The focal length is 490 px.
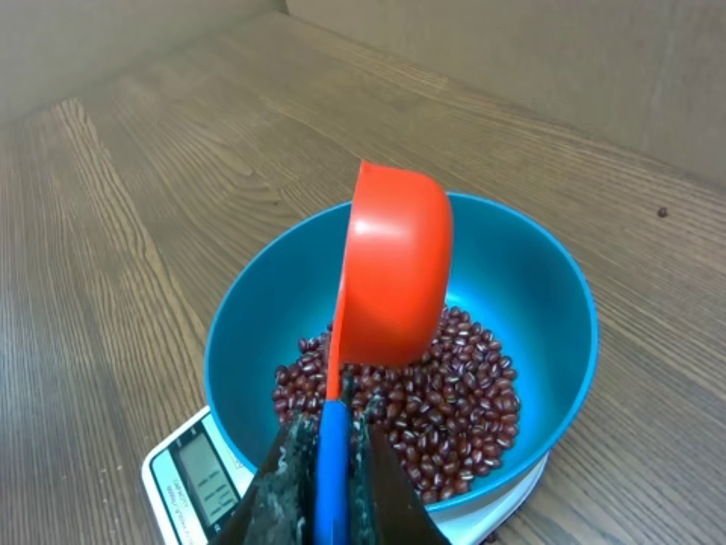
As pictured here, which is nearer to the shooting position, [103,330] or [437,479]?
[437,479]

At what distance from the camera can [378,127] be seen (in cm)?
53.3

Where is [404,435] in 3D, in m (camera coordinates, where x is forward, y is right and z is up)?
(0.229, 0.019, -0.075)

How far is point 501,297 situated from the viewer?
270 millimetres

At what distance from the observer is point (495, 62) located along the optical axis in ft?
1.662

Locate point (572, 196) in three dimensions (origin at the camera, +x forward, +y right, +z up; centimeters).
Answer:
(40.1, 16.9, 6.2)

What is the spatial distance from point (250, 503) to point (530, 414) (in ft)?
0.642

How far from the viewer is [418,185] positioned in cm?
13.7

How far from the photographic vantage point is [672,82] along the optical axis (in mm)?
365

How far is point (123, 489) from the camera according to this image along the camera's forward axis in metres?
0.295

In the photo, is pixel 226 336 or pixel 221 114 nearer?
pixel 226 336

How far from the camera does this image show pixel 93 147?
0.647 metres

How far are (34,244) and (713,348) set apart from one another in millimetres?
599

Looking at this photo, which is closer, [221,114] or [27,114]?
[221,114]

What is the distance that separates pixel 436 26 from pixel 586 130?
214mm

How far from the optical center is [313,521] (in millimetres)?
73

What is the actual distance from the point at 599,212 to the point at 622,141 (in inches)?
3.61
